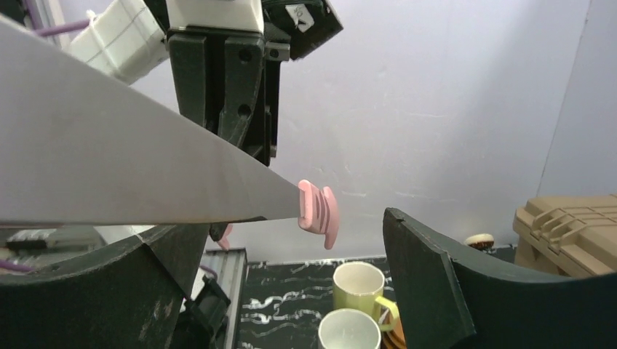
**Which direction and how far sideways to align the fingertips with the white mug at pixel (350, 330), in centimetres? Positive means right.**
6.7

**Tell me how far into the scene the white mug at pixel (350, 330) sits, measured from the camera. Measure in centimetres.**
44.8

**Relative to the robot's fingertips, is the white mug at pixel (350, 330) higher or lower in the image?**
lower

